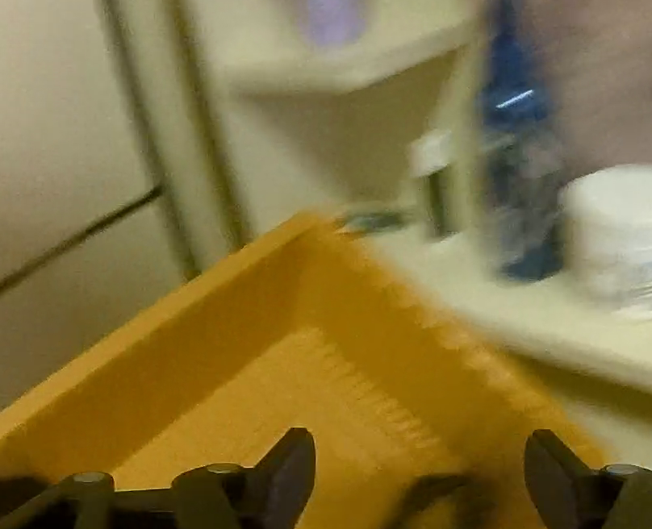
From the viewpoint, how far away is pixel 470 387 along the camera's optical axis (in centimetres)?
28.6

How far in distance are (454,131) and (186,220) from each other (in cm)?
30.9

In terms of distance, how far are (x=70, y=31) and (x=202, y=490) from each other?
0.503 meters

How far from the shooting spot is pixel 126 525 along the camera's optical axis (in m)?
0.080

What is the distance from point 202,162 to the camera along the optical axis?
0.539 metres

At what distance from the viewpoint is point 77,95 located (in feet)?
1.626

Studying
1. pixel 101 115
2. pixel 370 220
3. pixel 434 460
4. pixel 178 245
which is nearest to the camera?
pixel 434 460

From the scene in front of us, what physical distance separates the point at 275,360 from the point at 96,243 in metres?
0.296

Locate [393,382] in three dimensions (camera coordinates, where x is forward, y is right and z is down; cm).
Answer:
(31.5, 3.5, 6.3)

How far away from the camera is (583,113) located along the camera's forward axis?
27.6 cm

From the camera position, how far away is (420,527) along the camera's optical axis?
0.910 ft

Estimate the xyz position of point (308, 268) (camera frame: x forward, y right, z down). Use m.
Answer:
(0.317, -0.009, 0.002)

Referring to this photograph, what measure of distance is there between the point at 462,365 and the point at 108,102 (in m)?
0.409

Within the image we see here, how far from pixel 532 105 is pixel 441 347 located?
4.93 inches

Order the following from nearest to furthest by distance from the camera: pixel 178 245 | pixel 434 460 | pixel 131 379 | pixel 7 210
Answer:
pixel 131 379 → pixel 434 460 → pixel 7 210 → pixel 178 245

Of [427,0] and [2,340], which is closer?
[427,0]

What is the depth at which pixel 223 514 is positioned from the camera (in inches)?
3.09

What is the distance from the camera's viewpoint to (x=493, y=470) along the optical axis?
292 mm

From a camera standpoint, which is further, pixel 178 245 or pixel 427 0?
pixel 178 245

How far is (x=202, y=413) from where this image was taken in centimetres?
29.7

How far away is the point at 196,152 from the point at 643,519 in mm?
511

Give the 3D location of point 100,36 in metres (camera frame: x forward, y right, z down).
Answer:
(0.496, -0.211, -0.206)

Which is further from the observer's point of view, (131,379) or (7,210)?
(7,210)
